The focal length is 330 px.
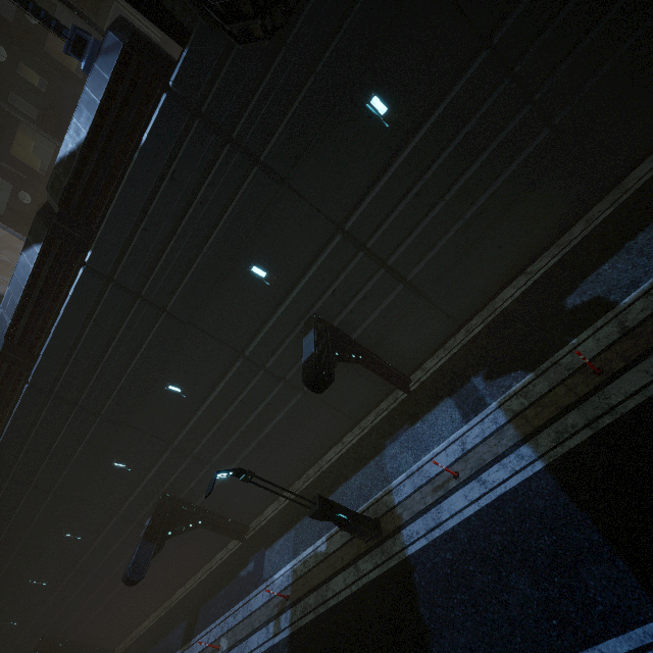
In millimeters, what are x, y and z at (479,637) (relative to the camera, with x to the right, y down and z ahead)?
(3154, 6423, 6750)

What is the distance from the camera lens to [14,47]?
15.5m

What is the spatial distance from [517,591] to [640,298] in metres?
7.18

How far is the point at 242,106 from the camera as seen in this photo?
884 cm

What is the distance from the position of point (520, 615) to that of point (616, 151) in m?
12.5

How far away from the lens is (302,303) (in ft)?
37.9

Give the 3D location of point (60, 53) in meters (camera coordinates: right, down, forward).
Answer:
(-13.74, -14.11, 16.88)

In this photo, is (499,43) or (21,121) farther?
(21,121)

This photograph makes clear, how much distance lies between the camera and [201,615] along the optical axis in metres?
16.3

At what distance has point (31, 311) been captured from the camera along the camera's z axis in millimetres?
11773

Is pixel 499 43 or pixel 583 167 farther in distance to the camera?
pixel 583 167

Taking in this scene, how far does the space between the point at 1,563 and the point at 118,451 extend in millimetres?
11843

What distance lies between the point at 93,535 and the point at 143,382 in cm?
1154

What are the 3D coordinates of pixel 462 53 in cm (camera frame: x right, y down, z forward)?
(360, -722, 863)

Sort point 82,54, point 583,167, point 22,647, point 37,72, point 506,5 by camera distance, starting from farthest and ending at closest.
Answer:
point 22,647 → point 37,72 → point 583,167 → point 82,54 → point 506,5

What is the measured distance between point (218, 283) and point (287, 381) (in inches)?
185

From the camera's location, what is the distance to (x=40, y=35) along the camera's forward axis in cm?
1644

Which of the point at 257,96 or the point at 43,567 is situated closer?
the point at 257,96

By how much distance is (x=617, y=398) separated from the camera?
23.2ft

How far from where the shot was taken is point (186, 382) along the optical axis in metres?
13.2

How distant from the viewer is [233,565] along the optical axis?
16.5m

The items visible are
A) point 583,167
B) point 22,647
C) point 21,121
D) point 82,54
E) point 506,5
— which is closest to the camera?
point 506,5

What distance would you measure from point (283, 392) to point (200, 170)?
8.40 meters
